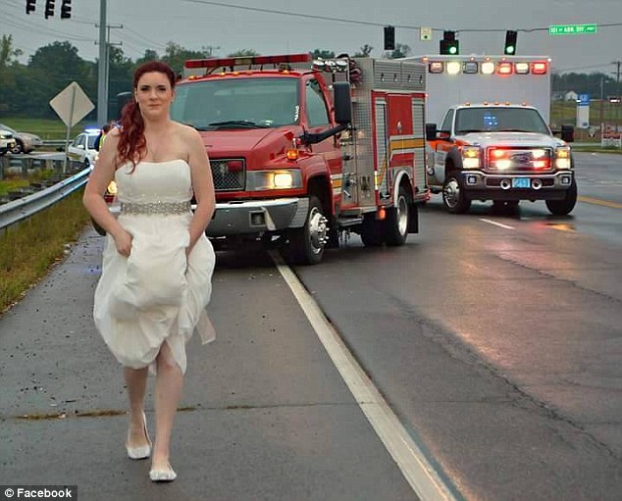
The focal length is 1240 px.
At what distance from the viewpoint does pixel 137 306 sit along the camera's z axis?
18.3 ft

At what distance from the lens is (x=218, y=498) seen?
5453 millimetres

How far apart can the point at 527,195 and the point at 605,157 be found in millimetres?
40513

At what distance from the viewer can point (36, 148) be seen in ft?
230

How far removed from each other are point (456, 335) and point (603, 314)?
5.93 ft

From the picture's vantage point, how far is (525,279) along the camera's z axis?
13.2m

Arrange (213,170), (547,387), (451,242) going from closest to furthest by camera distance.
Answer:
1. (547,387)
2. (213,170)
3. (451,242)

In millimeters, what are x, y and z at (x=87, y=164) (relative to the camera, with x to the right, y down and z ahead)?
(-6746, -2610, 37406)

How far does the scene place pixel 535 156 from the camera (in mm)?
22578

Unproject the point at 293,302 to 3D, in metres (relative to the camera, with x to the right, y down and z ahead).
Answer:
(-0.16, 0.48, 11.51)

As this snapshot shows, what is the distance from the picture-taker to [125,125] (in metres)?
5.78

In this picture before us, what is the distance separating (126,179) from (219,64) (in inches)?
427

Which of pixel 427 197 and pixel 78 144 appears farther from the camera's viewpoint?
pixel 78 144

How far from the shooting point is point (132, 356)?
5688 mm

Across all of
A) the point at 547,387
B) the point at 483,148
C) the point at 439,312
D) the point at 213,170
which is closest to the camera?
the point at 547,387

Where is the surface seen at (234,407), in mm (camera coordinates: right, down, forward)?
(-443, 914, 7207)

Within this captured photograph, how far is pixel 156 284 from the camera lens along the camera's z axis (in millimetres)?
5574

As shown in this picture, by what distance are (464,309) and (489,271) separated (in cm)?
300

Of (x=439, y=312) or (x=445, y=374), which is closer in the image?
(x=445, y=374)

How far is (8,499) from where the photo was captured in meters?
5.44

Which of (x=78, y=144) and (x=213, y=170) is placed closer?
(x=213, y=170)

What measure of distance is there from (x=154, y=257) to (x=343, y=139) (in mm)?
10198

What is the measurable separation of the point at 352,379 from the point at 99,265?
24.5 ft
